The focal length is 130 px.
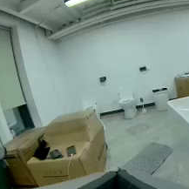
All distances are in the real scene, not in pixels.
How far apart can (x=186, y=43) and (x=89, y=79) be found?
272.9 centimetres

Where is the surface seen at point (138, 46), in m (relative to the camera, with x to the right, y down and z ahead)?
(1.060, -1.224, 3.109)

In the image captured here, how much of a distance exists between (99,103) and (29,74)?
188.1 cm

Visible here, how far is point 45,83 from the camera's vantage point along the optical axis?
114.72 inches

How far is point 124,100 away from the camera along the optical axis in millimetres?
2848

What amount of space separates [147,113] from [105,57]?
1.757 metres

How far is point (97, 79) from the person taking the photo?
350.9 cm

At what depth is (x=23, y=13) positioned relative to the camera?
2269mm

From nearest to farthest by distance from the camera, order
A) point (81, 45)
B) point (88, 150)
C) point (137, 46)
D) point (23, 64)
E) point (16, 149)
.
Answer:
point (88, 150) → point (16, 149) → point (23, 64) → point (137, 46) → point (81, 45)

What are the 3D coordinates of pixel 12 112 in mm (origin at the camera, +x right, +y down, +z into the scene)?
(-1498, 306, 2261)

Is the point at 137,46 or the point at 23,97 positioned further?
the point at 137,46

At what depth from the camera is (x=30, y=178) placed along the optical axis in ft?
3.905

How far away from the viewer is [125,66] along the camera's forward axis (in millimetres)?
3264

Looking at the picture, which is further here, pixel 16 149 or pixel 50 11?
pixel 50 11

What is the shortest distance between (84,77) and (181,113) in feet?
9.579

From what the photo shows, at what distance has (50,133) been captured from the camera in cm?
139.5

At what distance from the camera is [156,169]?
1.058 metres
